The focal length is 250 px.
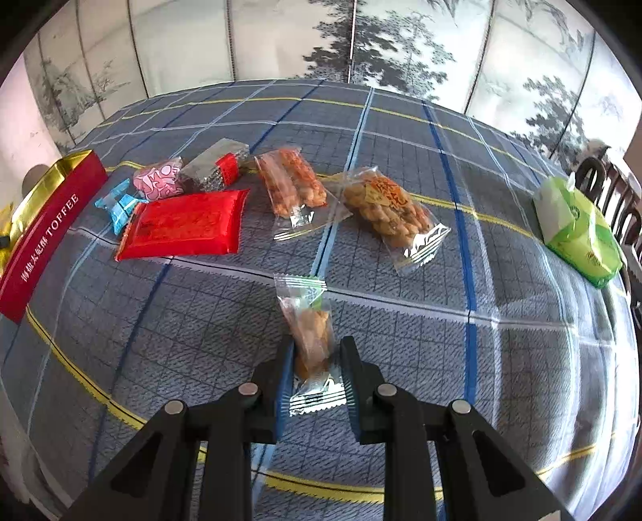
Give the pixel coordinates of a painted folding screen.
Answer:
(321, 36)

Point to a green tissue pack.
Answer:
(578, 228)

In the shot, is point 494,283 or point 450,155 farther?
point 450,155

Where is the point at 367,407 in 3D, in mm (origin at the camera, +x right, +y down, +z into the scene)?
(17, 43, 71)

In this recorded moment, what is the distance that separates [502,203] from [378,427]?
267 mm

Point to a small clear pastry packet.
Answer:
(310, 332)

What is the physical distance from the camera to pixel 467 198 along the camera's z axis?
201 millimetres

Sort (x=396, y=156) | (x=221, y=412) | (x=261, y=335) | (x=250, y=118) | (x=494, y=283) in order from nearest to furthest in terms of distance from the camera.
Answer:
(x=221, y=412)
(x=261, y=335)
(x=494, y=283)
(x=396, y=156)
(x=250, y=118)

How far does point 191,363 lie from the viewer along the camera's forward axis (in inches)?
4.70

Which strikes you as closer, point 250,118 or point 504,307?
point 504,307

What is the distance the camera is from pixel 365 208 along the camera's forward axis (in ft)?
0.544

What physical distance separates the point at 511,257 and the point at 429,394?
144 mm

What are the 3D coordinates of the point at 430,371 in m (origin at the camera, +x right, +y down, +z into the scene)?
(0.064, 0.053, 0.120)

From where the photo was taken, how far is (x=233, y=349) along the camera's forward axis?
126mm

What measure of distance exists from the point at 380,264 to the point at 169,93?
71.3 centimetres

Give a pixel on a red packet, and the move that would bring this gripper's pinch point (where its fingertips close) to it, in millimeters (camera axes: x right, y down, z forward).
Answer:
[185, 228], offset (-92, -70, 24)

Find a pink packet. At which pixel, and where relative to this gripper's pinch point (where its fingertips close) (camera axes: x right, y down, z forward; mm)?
[158, 182], offset (-137, -119, 42)

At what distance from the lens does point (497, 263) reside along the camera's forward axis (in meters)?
0.161

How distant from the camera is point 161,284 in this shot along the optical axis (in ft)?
0.474

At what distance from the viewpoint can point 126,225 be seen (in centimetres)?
16.7

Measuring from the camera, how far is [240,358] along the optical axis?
0.123m

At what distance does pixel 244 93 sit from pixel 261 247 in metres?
0.390

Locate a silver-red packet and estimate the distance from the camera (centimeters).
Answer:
(215,170), 17.2 centimeters
